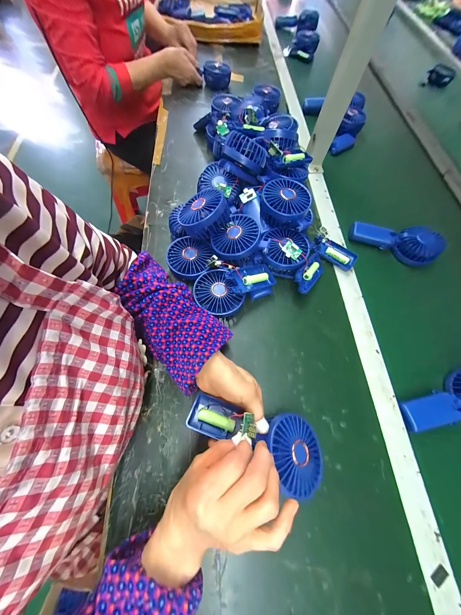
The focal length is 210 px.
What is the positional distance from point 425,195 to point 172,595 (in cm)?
100.5

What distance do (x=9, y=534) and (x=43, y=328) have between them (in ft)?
0.459

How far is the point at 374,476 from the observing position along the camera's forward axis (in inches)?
11.64

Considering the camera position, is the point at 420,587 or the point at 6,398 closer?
the point at 6,398

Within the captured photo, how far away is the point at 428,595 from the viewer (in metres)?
0.250

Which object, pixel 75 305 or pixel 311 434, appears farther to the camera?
pixel 311 434

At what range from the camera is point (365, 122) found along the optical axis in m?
0.574

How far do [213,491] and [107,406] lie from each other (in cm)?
12.8

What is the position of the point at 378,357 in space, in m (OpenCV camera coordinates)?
(0.262, 0.088, 0.365)

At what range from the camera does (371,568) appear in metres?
0.254

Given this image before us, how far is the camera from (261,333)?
0.368 metres

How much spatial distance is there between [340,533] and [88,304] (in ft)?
1.362

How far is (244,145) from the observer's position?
384mm

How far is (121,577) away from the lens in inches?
6.73

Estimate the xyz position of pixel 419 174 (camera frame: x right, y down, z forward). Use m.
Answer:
(0.560, -0.395, 0.611)

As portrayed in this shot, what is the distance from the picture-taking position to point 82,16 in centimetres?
43.5

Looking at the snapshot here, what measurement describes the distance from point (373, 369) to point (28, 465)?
0.438 meters

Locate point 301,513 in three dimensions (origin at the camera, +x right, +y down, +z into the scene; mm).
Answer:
(97, 284, 283)

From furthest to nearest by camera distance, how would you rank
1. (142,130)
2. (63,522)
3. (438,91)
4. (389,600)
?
1. (438,91)
2. (142,130)
3. (389,600)
4. (63,522)

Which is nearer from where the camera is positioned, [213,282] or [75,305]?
[75,305]

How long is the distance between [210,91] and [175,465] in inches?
37.01

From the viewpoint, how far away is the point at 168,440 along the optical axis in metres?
0.300

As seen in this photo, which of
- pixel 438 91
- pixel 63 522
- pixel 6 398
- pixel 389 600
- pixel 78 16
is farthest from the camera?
pixel 438 91
